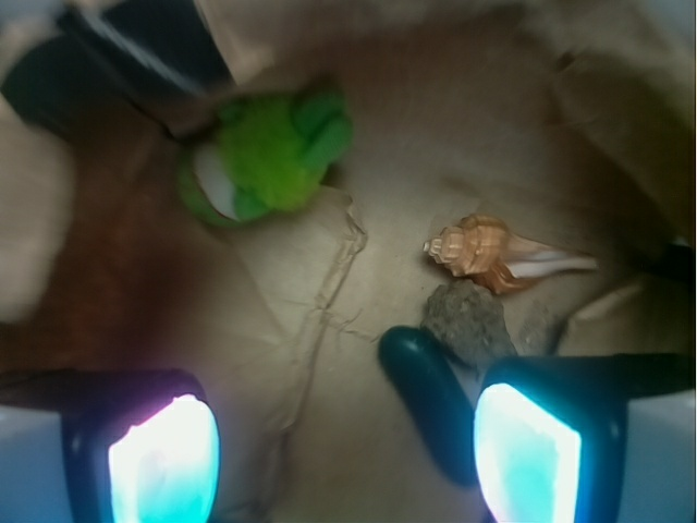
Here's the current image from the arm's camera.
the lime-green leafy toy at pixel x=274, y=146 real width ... 4 cm
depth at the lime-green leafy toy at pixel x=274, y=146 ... 13 cm
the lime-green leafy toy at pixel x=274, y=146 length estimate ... 7 cm
